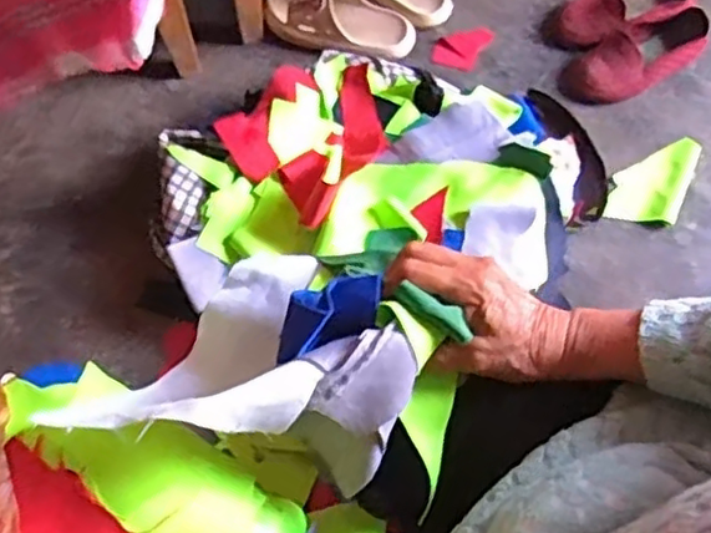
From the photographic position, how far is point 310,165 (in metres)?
0.970

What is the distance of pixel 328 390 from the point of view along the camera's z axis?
446 mm

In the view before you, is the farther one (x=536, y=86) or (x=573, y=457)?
(x=536, y=86)

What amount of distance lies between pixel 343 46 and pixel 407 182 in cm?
28.0

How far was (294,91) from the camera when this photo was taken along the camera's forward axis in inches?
39.64

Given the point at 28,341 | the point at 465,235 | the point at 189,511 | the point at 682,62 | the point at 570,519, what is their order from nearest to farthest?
the point at 570,519 < the point at 189,511 < the point at 465,235 < the point at 28,341 < the point at 682,62

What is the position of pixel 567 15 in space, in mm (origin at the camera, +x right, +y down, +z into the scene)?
(310, -367, 1140)

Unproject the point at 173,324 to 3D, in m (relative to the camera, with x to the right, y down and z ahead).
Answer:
(-0.229, 0.073, 1.014)

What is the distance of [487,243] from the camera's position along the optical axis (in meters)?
0.906

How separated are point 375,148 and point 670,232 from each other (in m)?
0.401

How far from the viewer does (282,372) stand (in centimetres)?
44.4

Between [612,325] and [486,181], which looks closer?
[612,325]

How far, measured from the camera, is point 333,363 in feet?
1.472

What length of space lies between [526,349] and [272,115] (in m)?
0.605

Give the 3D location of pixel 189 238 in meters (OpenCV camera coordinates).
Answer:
(-0.191, -0.033, 0.926)

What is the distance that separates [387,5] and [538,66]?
0.779 ft

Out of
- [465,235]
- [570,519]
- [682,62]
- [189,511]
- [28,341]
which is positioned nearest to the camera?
[570,519]

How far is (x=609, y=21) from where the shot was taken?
3.665 feet

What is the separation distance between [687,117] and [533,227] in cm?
35.5

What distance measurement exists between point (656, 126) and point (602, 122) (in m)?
0.081

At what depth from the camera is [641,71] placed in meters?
1.110

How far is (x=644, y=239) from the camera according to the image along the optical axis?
1.014 m

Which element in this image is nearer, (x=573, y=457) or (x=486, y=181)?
(x=573, y=457)
